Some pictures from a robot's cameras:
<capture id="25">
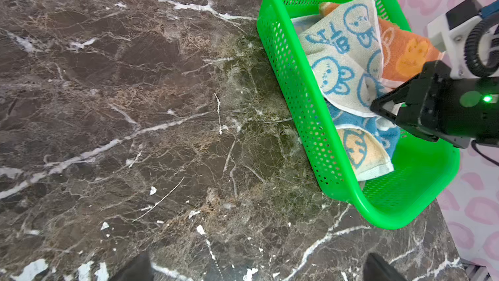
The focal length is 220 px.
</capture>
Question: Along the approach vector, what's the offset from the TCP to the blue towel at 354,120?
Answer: 10.0 in

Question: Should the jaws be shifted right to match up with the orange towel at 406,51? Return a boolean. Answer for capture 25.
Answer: true

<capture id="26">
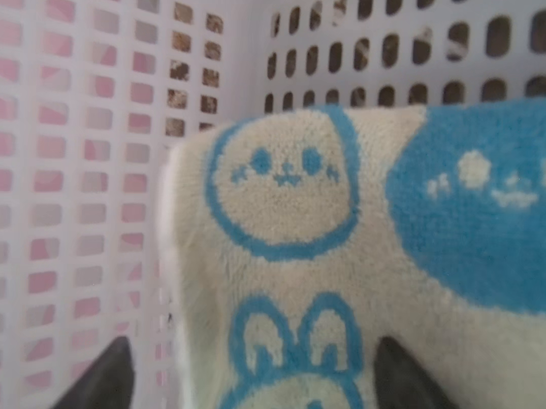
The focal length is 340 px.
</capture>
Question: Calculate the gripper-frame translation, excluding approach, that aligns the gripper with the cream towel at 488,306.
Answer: 2.1 in right, then 1.0 in up

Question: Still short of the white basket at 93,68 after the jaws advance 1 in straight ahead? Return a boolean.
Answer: true

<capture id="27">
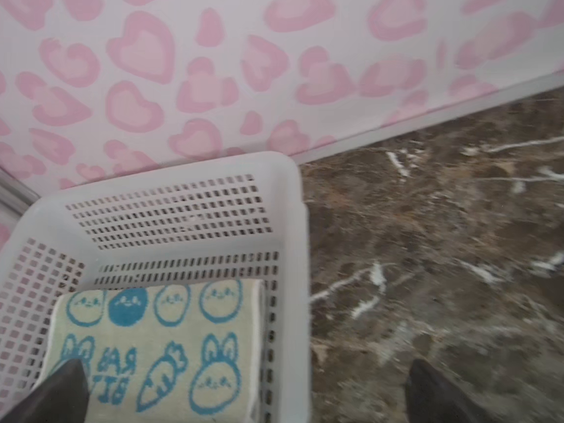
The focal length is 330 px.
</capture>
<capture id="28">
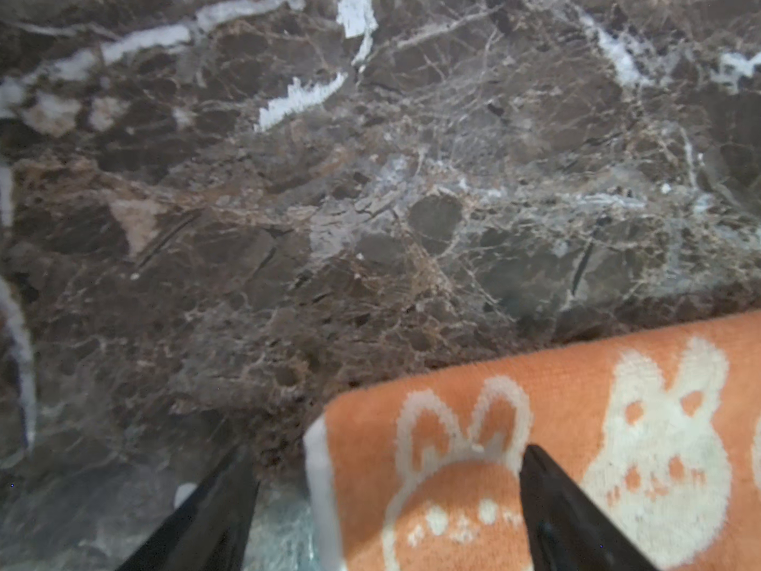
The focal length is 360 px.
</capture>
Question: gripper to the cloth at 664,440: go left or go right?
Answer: right

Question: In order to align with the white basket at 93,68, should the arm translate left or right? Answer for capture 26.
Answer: left

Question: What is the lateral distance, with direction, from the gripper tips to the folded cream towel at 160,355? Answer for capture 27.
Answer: 3.2 in left

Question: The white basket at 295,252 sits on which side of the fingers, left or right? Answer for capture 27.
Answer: right

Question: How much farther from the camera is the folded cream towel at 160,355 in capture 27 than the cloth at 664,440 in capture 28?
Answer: 9.1 in

